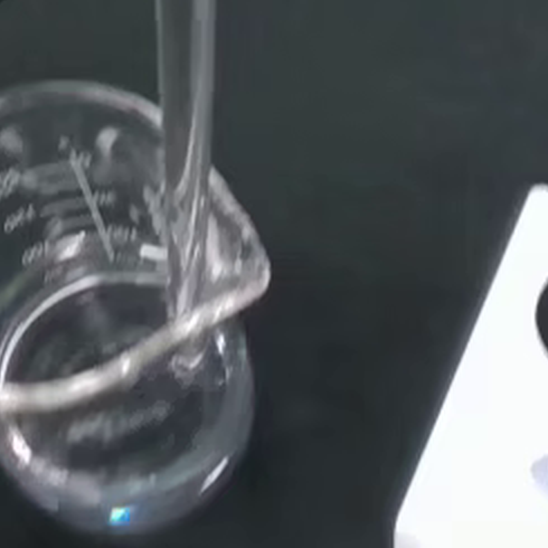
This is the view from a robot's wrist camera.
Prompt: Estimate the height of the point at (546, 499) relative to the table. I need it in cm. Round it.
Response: 9

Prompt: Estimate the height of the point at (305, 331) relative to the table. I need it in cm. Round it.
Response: 0

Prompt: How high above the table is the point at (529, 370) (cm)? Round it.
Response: 9

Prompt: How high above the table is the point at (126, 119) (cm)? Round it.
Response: 9

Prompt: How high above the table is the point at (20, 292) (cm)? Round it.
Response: 3

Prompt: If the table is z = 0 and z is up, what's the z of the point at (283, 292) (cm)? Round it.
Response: 0

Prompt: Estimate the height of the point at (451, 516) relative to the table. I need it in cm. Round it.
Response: 9

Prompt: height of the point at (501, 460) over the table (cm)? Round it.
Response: 9

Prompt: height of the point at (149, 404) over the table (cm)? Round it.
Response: 7

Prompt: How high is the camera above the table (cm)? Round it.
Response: 32

